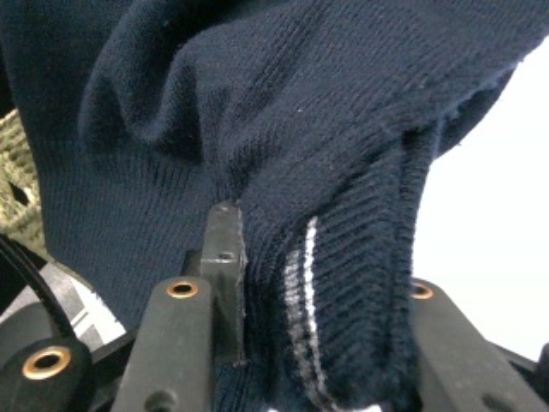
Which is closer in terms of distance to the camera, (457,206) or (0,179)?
(457,206)

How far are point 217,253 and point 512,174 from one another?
0.797 ft

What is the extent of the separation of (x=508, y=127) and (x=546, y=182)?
2.17 inches

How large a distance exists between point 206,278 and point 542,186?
0.242 meters

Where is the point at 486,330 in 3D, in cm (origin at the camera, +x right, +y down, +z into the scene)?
(10.9, 6.5, 20.3)

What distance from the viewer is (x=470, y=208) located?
0.820ft

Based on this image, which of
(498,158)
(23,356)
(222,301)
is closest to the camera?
(23,356)

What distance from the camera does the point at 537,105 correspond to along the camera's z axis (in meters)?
0.280

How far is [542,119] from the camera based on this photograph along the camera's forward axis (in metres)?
0.271

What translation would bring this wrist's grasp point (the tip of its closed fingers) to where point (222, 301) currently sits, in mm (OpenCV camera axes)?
(-10, 13, -35)

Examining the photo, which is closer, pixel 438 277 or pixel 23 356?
pixel 23 356

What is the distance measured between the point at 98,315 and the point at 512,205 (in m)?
0.327

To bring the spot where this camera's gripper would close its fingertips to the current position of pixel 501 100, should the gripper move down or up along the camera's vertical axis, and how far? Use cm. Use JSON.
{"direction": "up", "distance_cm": 8.7}

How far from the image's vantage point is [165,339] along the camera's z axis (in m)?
0.060

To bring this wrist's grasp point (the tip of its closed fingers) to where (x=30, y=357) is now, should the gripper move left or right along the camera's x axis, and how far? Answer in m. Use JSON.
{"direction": "left", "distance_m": 0.038}

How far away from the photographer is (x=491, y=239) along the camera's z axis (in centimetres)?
23.2

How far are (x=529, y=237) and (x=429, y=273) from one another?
57 mm

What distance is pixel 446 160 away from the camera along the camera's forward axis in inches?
11.08

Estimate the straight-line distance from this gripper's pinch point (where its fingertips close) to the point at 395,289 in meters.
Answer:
0.049

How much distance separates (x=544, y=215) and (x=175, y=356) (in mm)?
243

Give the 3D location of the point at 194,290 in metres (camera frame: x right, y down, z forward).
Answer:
(-0.016, 0.017, 0.073)

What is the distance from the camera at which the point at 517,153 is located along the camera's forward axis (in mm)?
262

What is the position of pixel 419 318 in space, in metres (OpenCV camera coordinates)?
(0.026, 0.020, 0.070)

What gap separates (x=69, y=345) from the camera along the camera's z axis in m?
0.059

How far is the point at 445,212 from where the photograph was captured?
0.839 ft

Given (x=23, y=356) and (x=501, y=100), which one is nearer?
(x=23, y=356)

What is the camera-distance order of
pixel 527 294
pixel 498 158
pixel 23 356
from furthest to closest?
pixel 498 158
pixel 527 294
pixel 23 356
